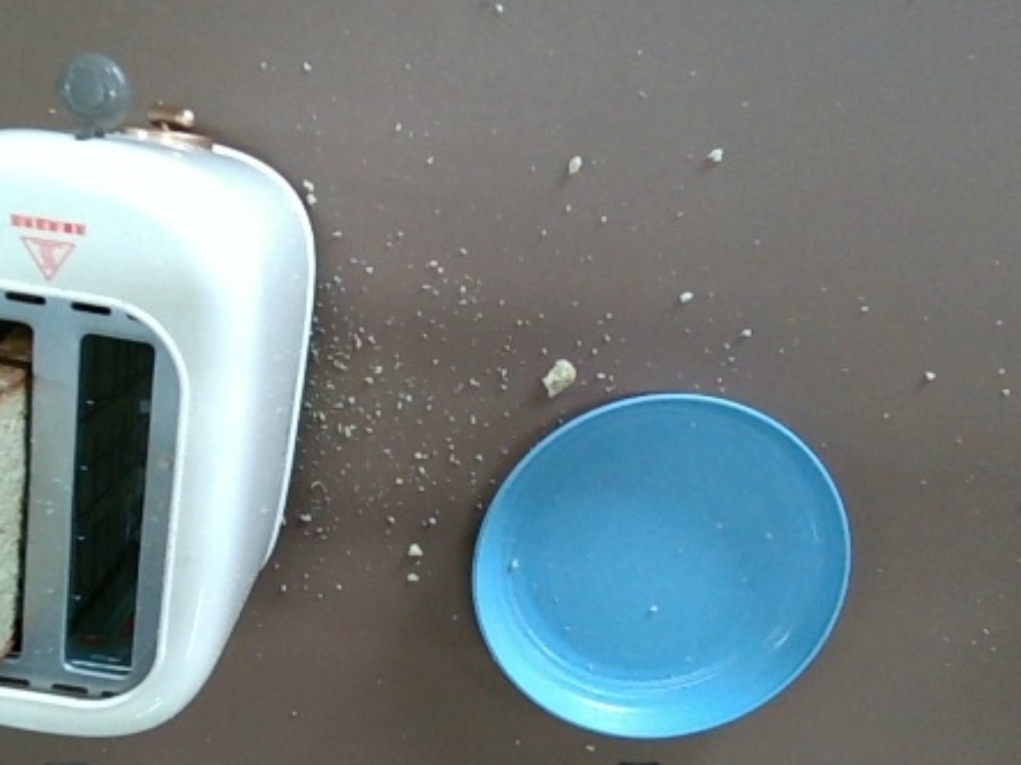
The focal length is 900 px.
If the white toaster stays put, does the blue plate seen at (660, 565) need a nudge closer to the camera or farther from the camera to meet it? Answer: closer
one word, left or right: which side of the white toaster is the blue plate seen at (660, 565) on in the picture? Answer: right
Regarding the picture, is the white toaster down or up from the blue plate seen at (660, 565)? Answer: up
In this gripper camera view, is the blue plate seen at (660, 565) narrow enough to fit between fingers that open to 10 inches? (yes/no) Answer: yes
